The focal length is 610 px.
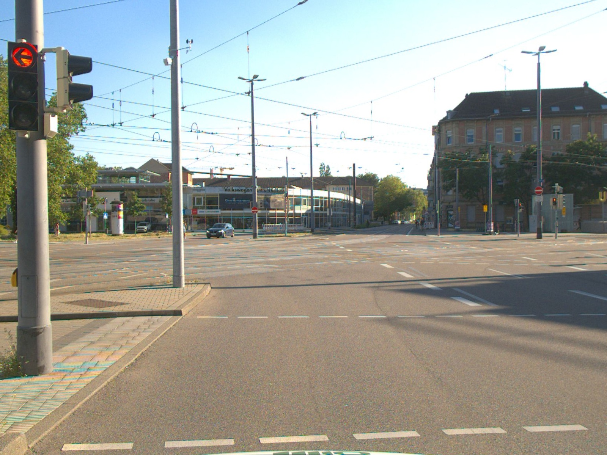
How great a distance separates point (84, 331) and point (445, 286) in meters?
9.82

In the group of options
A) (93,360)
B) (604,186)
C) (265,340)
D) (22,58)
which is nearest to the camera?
(22,58)

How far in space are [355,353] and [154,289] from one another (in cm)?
679

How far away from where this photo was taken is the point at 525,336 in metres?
8.92

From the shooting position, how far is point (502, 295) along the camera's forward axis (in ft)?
45.9

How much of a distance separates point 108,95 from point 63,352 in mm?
20607

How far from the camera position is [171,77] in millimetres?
13398

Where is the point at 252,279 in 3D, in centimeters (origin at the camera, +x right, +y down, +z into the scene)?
(-139, 135, 1673)

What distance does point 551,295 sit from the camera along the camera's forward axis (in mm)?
13998

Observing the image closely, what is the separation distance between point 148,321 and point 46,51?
454cm

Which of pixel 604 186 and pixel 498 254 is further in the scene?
pixel 604 186

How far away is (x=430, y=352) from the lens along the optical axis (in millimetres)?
7612

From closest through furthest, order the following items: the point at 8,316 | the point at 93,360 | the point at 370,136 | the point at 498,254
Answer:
the point at 93,360, the point at 8,316, the point at 498,254, the point at 370,136

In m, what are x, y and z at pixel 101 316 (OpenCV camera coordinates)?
(-3.28, 1.38, 9.88)

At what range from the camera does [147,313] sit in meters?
10.0

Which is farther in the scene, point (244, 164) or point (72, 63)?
point (244, 164)

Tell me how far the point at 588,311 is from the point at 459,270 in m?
8.52

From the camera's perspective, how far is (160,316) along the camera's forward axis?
9.88 m

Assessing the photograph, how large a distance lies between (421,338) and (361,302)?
391 cm

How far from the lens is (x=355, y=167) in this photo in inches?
1936

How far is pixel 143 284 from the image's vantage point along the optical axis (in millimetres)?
15461

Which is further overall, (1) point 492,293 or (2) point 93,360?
(1) point 492,293

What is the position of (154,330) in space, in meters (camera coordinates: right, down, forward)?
(-2.12, 1.40, 8.69)
